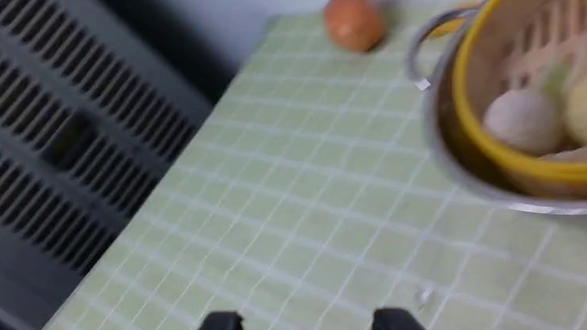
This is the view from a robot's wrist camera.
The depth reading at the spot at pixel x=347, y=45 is 77 centimetres.
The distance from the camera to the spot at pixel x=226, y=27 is 113 centimetres.
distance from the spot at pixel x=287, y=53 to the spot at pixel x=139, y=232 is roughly 29 centimetres
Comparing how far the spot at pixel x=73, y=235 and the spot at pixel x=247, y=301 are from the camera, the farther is the spot at pixel x=73, y=235.
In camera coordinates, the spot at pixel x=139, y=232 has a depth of 86 centimetres.
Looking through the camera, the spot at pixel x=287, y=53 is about 90 centimetres away.
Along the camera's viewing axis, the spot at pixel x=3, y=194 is 100 centimetres out.
